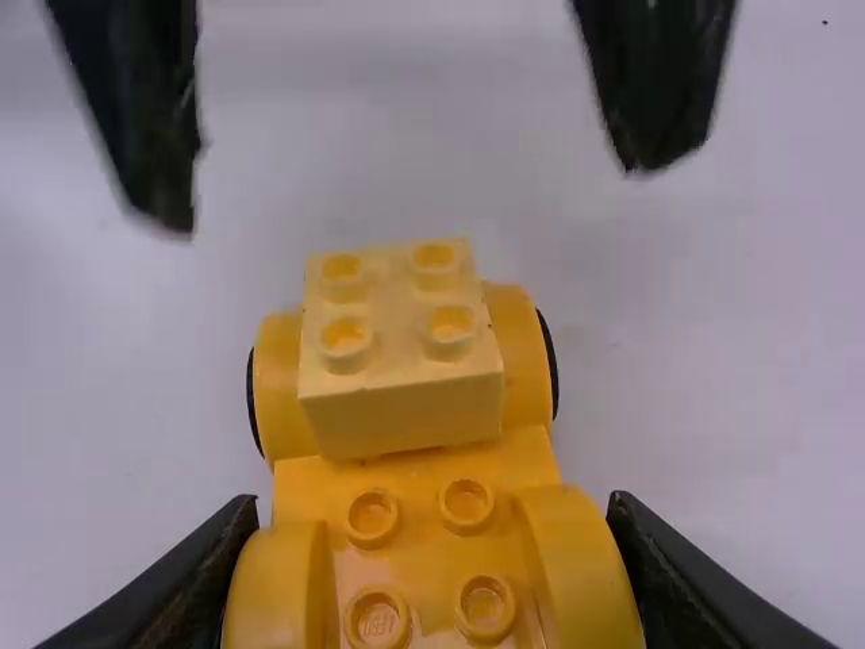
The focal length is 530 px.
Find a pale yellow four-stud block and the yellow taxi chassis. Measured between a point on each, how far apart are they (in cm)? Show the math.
Pale yellow four-stud block: at (402, 407), depth ≈ 8.5 cm
Yellow taxi chassis: at (412, 473), depth ≈ 9.3 cm
Gap across the image ≈ 1.3 cm
Depth gap = 9.3 − 8.5 = 0.8 cm
Total distance = √(gap across the image² + depth gap²) = √(1.3² + 0.8²) = 1.5 cm
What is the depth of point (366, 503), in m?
0.089
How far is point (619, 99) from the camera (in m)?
0.082
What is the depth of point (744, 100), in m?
0.217
